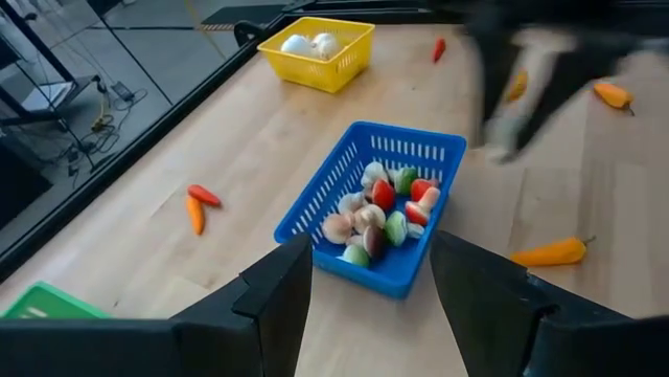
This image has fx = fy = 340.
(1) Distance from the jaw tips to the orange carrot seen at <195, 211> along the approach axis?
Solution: Approximately 25.0cm.
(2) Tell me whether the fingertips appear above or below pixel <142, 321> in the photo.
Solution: Above.
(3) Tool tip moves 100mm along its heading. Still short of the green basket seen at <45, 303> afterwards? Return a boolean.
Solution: True
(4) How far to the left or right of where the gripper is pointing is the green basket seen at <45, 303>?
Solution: Left: 26.3cm.
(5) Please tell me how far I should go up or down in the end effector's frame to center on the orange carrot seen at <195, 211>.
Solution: Down: 9.3cm.
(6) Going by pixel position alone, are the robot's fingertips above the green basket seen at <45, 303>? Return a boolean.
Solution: True.
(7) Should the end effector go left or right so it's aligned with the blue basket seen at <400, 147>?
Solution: Right.
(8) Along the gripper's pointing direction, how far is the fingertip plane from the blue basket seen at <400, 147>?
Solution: Approximately 23.0cm.
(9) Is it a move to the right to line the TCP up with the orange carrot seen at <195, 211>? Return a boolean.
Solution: False
